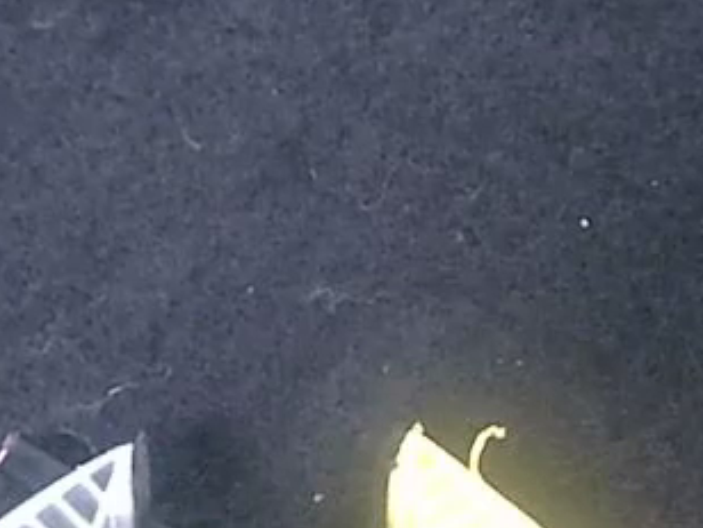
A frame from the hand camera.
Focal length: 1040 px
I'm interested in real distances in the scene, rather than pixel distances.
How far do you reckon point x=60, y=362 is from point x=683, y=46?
9.0 centimetres
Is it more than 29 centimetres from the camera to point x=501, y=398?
No
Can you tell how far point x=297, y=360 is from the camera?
13.1 centimetres
